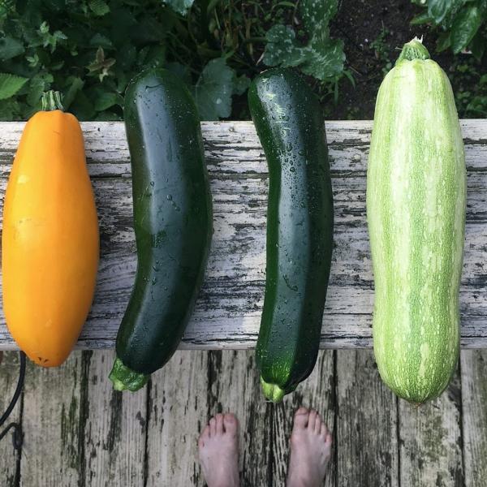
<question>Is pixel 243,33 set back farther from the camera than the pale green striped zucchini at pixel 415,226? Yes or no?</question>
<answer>yes</answer>
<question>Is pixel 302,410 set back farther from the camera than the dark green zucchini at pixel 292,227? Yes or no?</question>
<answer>yes</answer>
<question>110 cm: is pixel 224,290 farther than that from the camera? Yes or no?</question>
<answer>no</answer>
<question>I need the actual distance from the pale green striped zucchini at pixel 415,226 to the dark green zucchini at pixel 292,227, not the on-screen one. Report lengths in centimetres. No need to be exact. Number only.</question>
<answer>9</answer>
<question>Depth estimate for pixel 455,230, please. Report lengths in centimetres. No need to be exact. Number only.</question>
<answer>57</answer>
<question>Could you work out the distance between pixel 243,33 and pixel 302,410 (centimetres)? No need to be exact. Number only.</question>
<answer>37</answer>
